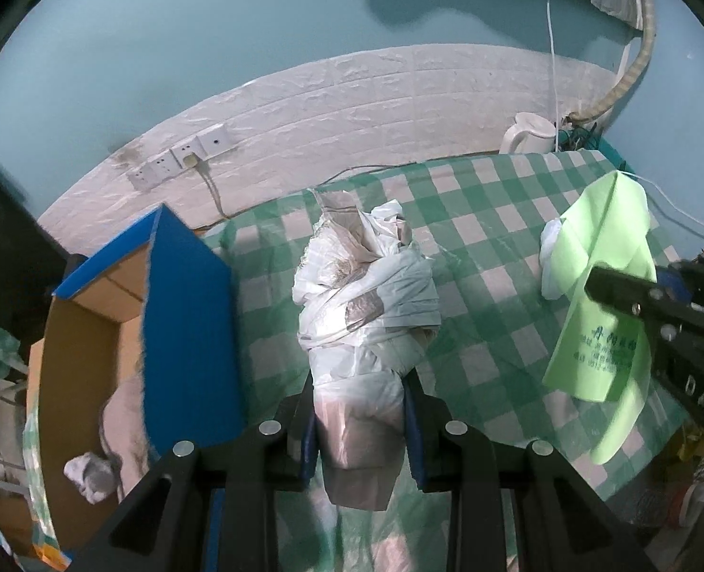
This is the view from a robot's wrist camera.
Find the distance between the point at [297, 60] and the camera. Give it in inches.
19.6 inches
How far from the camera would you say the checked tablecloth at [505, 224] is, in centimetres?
29.2 centimetres
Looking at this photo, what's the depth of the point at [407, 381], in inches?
3.8 inches
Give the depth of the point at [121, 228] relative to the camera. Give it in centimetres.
74.2 centimetres
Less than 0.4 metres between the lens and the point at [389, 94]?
No
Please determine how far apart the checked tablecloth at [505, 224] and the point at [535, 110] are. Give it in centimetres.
74.0 centimetres
